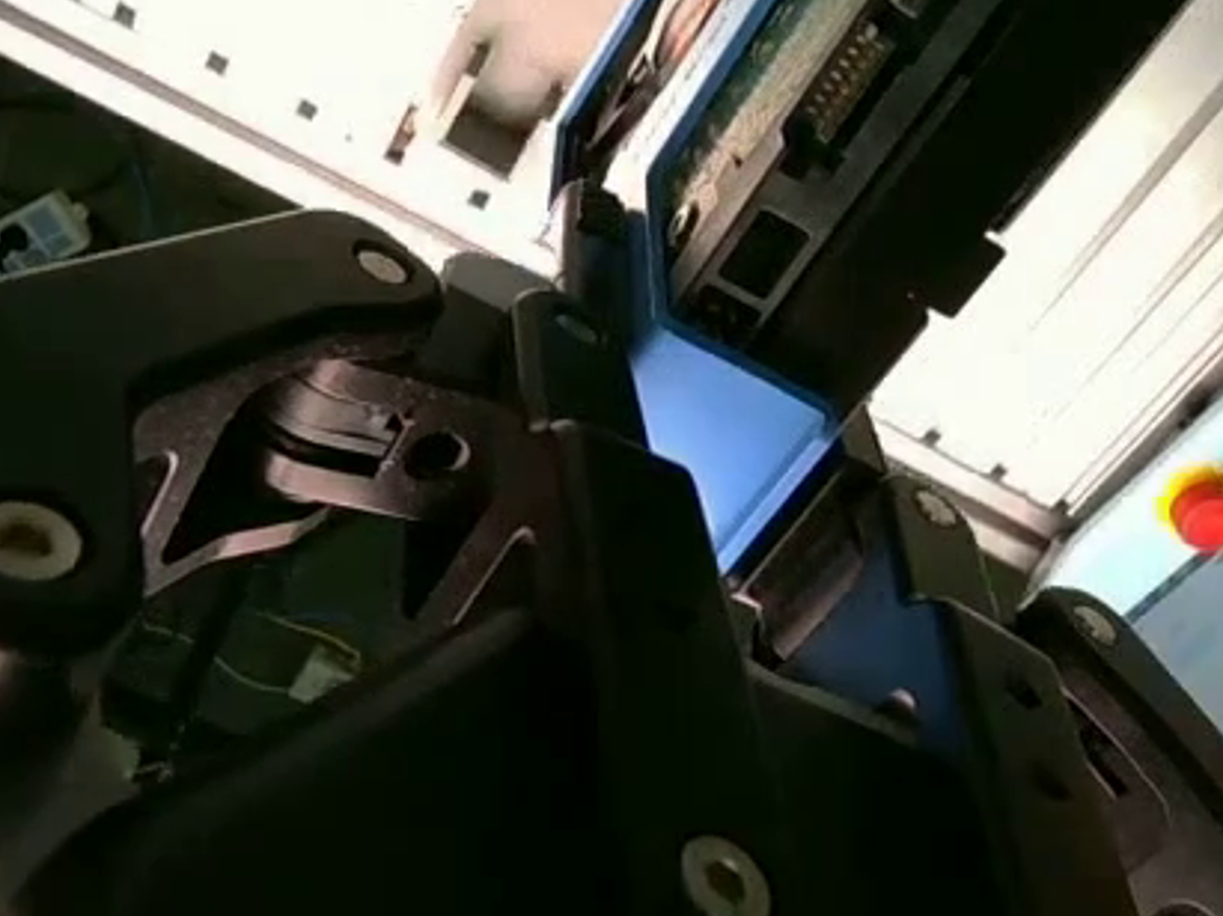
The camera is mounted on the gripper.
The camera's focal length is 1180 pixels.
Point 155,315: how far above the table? 40 cm
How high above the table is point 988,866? 42 cm
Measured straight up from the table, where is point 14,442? 42 cm
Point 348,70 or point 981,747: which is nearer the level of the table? Point 348,70
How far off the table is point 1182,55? 0 cm
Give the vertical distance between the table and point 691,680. 42 cm
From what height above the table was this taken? 48 cm
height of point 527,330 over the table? 37 cm
